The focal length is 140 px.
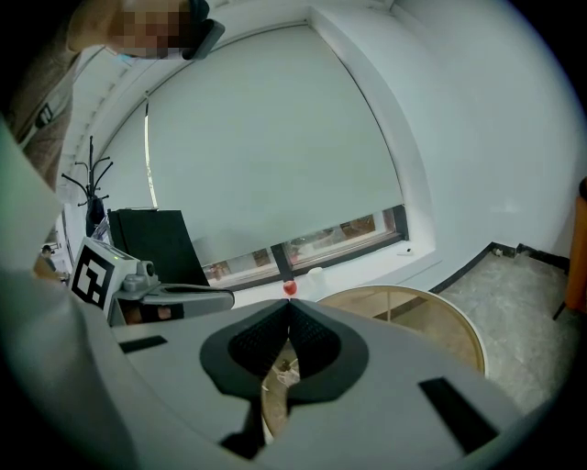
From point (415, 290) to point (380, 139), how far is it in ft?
2.81

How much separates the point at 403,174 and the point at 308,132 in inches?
24.81

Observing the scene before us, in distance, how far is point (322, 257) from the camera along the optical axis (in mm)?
989

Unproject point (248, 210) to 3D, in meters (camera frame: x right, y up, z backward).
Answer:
(-0.262, 0.129, -0.787)

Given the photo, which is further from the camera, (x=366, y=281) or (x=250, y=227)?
(x=250, y=227)

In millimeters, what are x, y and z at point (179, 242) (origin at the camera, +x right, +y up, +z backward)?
(-545, -49, -557)

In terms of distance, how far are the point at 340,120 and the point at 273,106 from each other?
1.371ft

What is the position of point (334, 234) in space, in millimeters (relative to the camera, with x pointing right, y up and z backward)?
(380, -18, -1237)

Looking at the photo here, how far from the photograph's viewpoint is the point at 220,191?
77.4 centimetres

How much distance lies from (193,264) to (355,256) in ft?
3.24

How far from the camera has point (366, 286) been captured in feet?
1.69

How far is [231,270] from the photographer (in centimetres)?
123.7

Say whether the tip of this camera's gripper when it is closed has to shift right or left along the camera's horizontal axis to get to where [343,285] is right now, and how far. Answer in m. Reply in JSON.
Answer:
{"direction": "right", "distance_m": 0.273}

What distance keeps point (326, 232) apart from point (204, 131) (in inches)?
48.25

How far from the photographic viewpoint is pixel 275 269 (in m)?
1.04

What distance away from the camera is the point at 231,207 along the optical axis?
31.02 inches

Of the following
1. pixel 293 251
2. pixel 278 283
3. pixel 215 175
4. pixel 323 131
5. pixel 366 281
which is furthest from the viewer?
pixel 293 251

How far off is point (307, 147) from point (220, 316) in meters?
0.85

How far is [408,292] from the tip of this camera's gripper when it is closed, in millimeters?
552

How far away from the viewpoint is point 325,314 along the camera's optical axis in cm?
7.4

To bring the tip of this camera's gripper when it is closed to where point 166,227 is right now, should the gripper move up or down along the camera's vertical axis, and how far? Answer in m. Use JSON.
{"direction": "up", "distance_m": 0.078}

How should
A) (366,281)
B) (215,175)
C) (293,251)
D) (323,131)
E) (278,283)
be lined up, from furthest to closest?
1. (293,251)
2. (278,283)
3. (215,175)
4. (323,131)
5. (366,281)

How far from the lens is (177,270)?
1.625 ft

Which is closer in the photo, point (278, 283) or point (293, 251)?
point (278, 283)

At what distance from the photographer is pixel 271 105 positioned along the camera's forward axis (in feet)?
2.21

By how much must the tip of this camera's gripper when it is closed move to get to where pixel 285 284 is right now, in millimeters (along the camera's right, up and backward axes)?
(-33, -241, -655)

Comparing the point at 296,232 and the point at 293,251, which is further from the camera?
the point at 293,251
